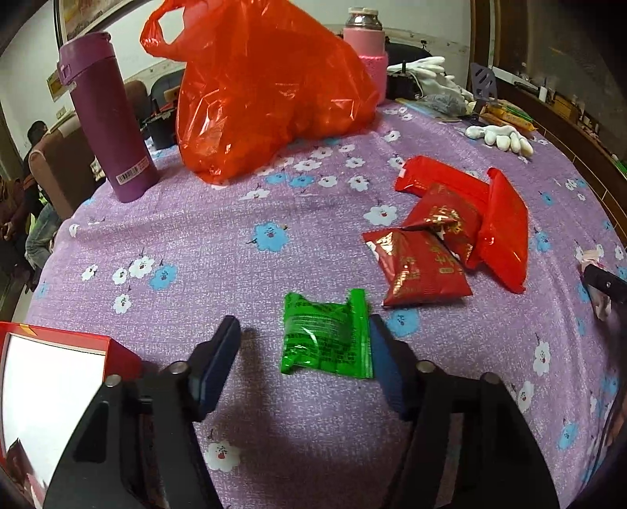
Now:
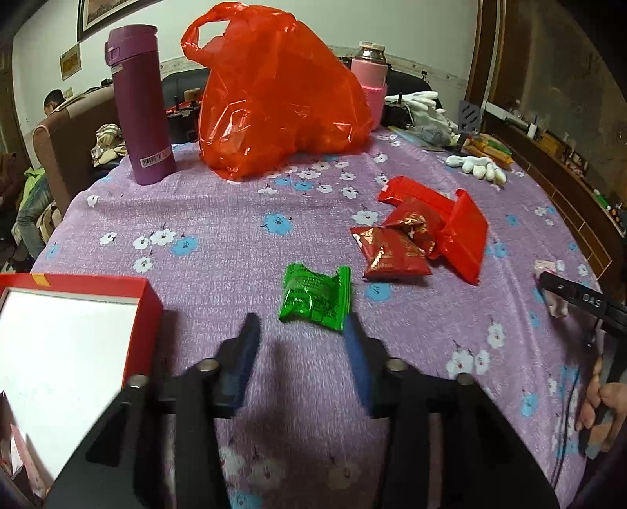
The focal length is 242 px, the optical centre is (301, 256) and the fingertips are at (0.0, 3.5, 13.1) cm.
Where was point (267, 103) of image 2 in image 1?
[246, 89]
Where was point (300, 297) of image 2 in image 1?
[303, 344]
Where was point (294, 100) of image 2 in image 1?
[277, 80]
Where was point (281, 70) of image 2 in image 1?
[257, 47]
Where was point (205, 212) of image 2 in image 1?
[184, 231]
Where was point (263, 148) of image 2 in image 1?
[248, 142]
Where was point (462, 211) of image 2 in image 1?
[498, 197]
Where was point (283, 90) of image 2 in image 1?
[263, 70]
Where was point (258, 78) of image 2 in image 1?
[231, 62]
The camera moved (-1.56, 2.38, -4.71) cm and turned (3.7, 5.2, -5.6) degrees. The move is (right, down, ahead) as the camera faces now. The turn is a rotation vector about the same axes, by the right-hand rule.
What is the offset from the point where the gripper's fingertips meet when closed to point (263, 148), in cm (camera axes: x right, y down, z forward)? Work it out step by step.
Same point in image 1: (248, 142)
Lens distortion: large, but it has little effect on this depth
Without the rotation = (248, 142) rotated by (-3.7, -5.2, 5.6) degrees = (237, 153)
Disparity in x = 237 - 263 = -26 px
Pixels from centre = 237 - 301 = -64 px
Depth = (focal length * move right - pixels from centre * move ahead) / disparity = (242 * (-1.56) - (-64) * (-4.71)) / (-26) = (-377.52 - 301.44) / (-26) = -678.96 / (-26) = 26.1 cm
Right of the camera ~ -4.5 cm
Down from the camera ~ -12.7 cm
Offset = (right, down, depth) - fingertips = (-4.5, -12.7, 26.1) - (0.0, 3.5, 13.1) = (-4.5, -16.2, 13.0) cm
Between the fingers? no
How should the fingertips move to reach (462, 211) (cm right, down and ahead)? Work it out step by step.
Same point in image 1: (498, 197)
Lens distortion: large, but it has little effect on this depth
Without the rotation = (498, 197) rotated by (-3.7, -5.2, 5.6) degrees = (466, 234)
Disparity in y = 234 - 211 = 23 px
Pixels from centre = 234 - 256 = -22 px
Depth = (focal length * move down - pixels from centre * move ahead) / disparity = (242 * 2.38 - (-22) * (-4.71)) / 23 = (575.96 - 103.62) / 23 = 472.34 / 23 = 20.5 cm
Right of the camera ~ 16.5 cm
Down from the camera ~ -4.6 cm
Offset = (right, down, depth) - fingertips = (16.5, -4.6, 20.5) - (0.0, 3.5, 13.1) = (16.5, -8.1, 7.4) cm
Between the fingers? no
